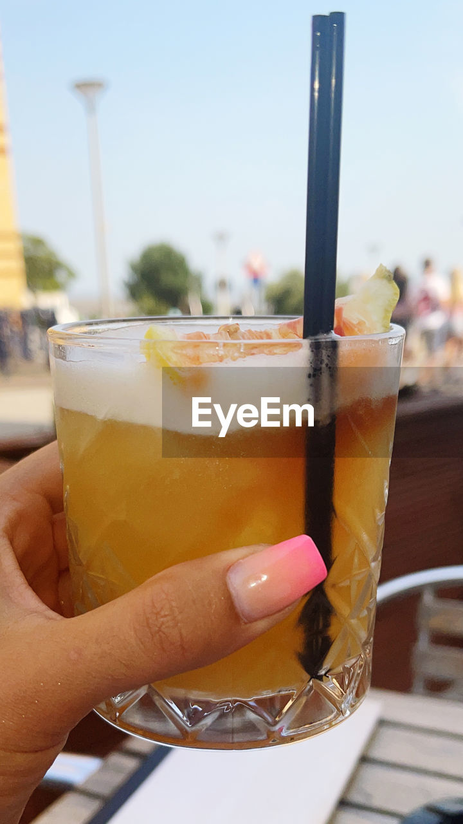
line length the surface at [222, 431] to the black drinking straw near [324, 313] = 37 mm.
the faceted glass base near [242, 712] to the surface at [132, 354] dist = 92 mm.
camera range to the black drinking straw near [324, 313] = 245 mm.
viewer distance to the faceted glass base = 256 mm.
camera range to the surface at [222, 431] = 239 mm.
